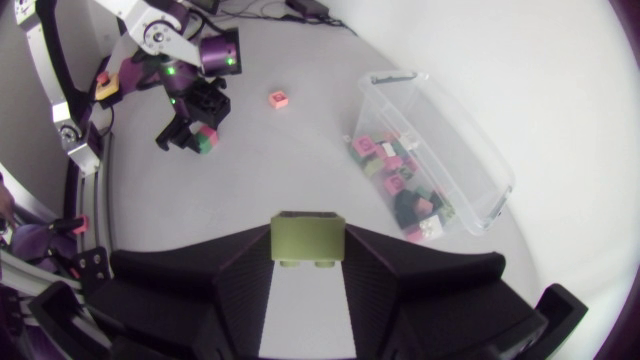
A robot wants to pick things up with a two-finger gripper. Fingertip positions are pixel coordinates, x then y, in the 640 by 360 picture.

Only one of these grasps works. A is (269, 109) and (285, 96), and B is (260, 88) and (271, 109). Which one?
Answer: A

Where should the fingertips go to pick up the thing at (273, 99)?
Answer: [[265, 99], [292, 105]]

